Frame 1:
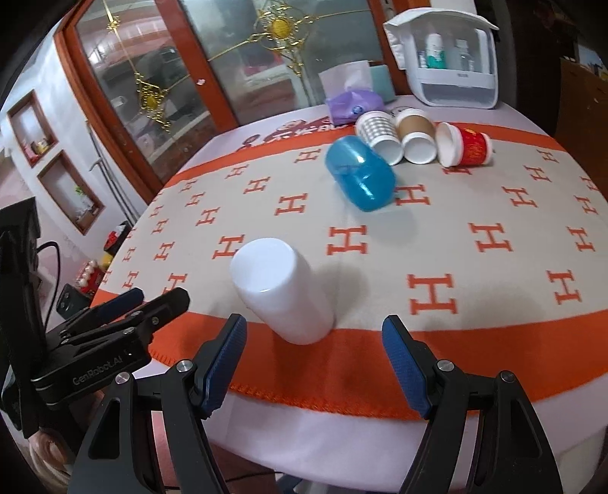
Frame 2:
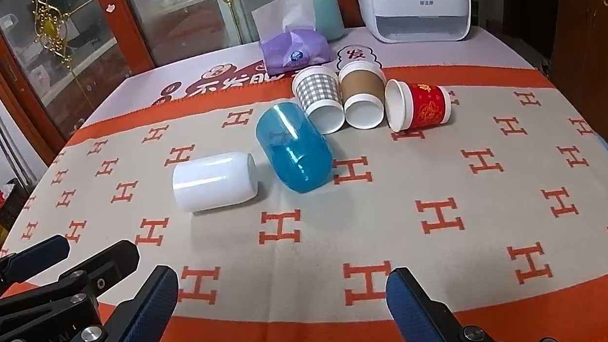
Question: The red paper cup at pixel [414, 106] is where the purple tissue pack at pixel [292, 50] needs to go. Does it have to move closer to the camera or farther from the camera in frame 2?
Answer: Closer.

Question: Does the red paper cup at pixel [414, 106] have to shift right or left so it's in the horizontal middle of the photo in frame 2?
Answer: Left.

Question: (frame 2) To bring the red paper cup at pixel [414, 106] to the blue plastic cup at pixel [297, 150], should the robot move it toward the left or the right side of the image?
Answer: Left.

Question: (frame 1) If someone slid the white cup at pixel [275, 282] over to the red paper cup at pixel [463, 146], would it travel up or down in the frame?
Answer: Up.

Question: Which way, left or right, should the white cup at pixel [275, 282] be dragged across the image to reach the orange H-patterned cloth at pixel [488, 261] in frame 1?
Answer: Right.

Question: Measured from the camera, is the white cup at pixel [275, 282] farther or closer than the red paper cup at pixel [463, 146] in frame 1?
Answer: Closer.

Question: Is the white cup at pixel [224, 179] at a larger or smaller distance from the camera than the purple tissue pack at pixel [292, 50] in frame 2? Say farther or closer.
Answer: Closer.

